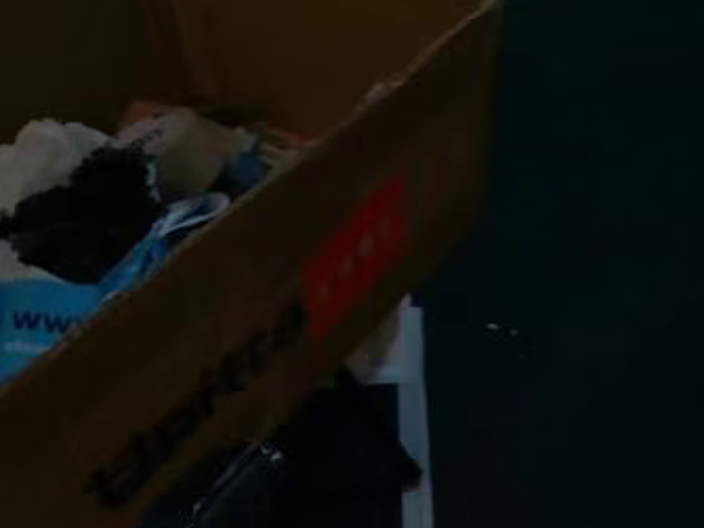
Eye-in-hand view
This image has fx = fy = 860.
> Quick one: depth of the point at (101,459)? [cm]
Approx. 37.9 centimeters
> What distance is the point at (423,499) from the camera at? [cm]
Approx. 90.8 centimeters
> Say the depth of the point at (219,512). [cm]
Approx. 8.9 centimeters
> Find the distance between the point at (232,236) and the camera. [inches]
Approx. 15.5 inches
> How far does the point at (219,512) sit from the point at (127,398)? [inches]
Approx. 11.8 inches
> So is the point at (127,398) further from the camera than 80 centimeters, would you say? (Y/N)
N
